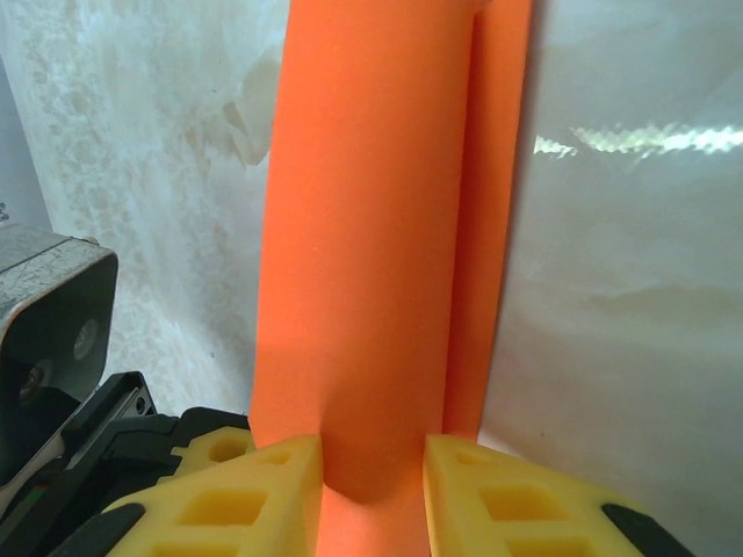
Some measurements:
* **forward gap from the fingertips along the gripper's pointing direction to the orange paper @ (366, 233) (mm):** 5
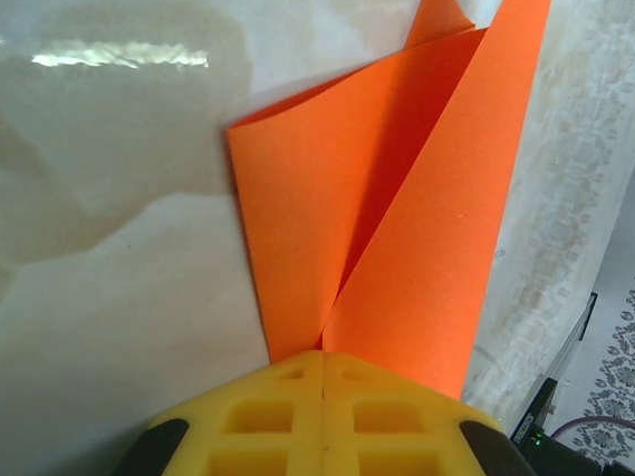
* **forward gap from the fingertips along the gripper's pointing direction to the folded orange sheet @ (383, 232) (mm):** 15
